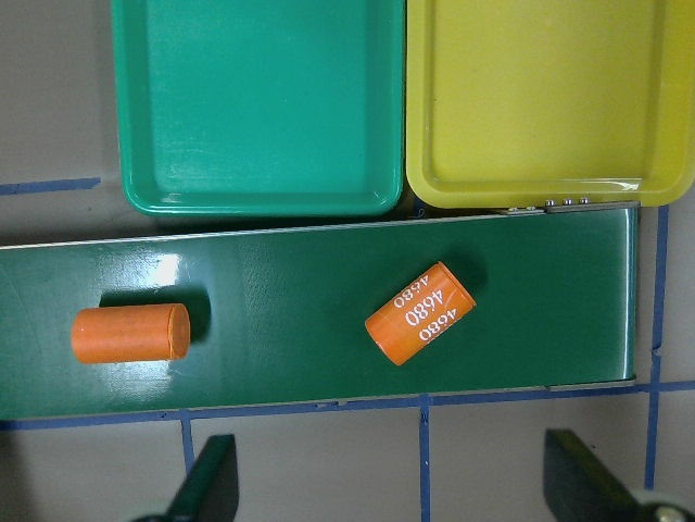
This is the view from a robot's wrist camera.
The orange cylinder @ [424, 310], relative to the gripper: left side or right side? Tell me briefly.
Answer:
Should be right.
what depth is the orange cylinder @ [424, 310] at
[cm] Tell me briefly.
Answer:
Around 39.9 centimeters.
